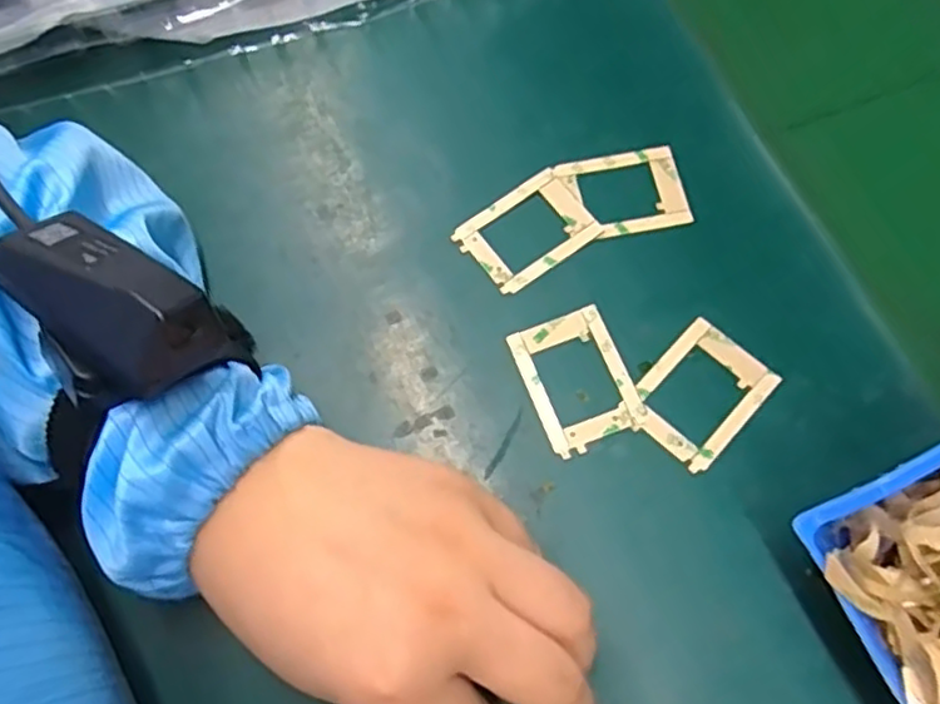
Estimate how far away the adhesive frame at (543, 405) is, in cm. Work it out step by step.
Edge pixels: (550, 320), (601, 440)
True size ~ 5.2 cm
Apparent size = sqrt((601 - 550)**2 + (440 - 320)**2) = 130 px
Focal length ~ 760 px
Depth = focal length * true size / apparent size = 760 * 5.2 / 130 = 30.4 cm
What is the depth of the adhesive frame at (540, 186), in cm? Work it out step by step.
Edge pixels: (458, 248), (577, 166)
True size ~ 6.3 cm
Apparent size = sqrt((577 - 458)**2 + (248 - 166)**2) = 145 px
Depth = focal length * true size / apparent size = 760 * 6.3 / 145 = 33.0 cm
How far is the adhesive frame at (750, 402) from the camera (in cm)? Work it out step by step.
Edge pixels: (742, 347), (659, 444)
True size ~ 5.0 cm
Apparent size = sqrt((742 - 659)**2 + (444 - 347)**2) = 128 px
Depth = focal length * true size / apparent size = 760 * 5.0 / 128 = 29.7 cm
